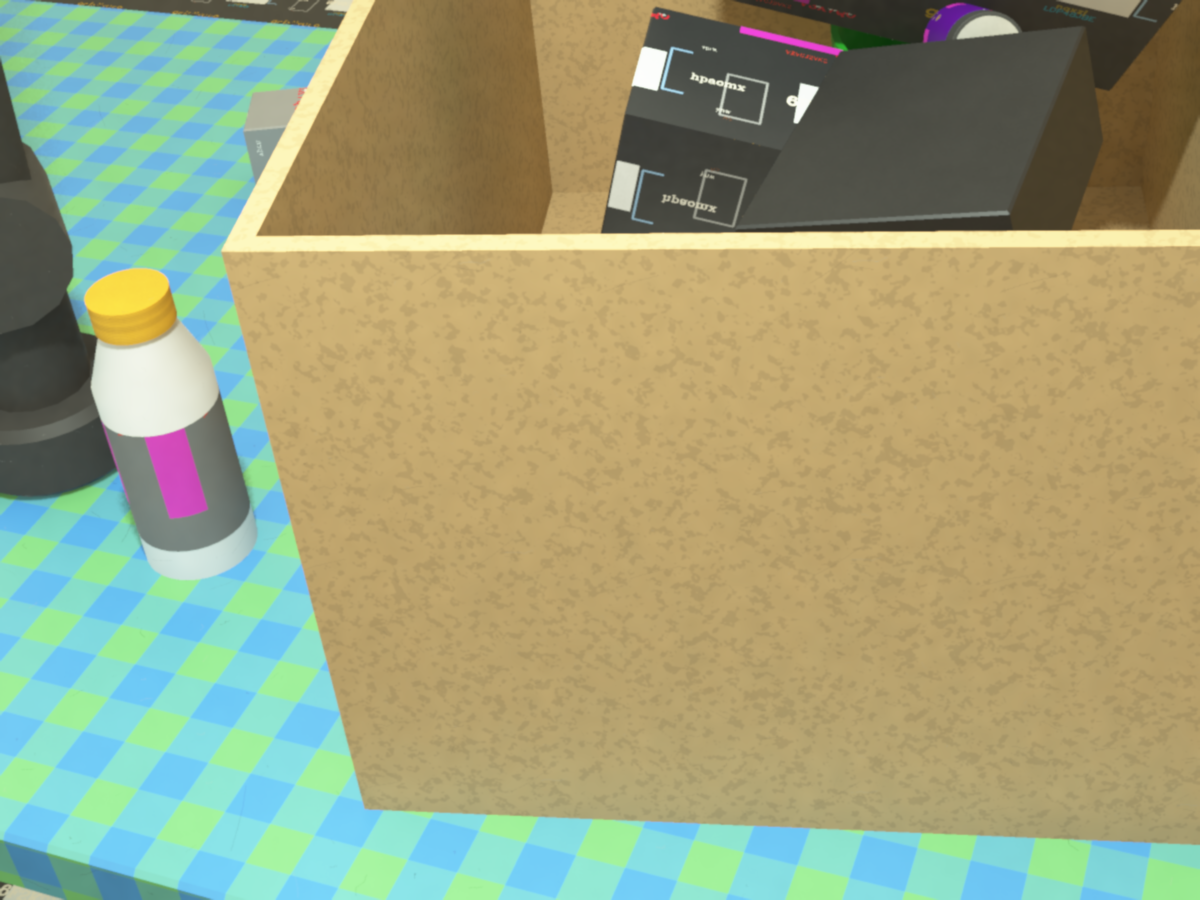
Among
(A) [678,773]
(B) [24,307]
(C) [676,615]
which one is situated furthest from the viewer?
(B) [24,307]

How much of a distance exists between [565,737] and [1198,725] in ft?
0.624

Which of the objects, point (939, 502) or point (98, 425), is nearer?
point (939, 502)

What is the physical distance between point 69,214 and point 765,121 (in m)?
0.451

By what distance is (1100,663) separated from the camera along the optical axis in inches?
20.06

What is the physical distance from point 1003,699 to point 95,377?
1.119 feet

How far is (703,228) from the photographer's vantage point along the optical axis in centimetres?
64.3

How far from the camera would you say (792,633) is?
1.696ft

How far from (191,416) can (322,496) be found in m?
0.161

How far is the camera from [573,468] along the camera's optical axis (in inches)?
19.19

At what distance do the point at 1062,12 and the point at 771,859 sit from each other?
1.046ft

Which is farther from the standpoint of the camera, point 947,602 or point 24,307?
point 24,307

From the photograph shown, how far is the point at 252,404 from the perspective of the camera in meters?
0.778

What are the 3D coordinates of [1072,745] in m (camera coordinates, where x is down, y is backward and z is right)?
(0.089, -0.532, 0.142)

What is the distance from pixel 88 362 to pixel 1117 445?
453 mm

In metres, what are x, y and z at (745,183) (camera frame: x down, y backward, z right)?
(-0.094, -0.623, 0.051)

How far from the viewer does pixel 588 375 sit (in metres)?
0.467

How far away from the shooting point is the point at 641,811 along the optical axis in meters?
0.576

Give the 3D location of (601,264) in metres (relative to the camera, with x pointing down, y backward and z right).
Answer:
(-0.046, -0.444, 0.000)

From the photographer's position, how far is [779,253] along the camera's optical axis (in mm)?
436

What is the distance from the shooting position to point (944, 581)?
49.7 cm

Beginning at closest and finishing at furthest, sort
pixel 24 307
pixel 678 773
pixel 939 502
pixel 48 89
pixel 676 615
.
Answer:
1. pixel 939 502
2. pixel 676 615
3. pixel 678 773
4. pixel 24 307
5. pixel 48 89

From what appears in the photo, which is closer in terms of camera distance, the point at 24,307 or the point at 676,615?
the point at 676,615
